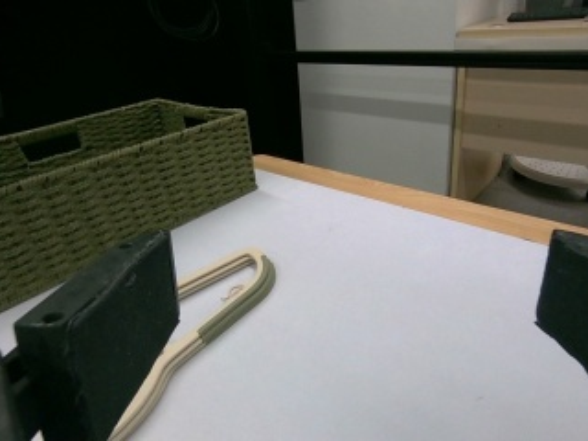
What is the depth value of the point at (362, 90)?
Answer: 5.3 feet
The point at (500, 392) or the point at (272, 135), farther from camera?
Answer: The point at (272, 135)
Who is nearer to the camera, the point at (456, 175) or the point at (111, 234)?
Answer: The point at (111, 234)
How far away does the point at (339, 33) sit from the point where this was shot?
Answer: 5.1 feet
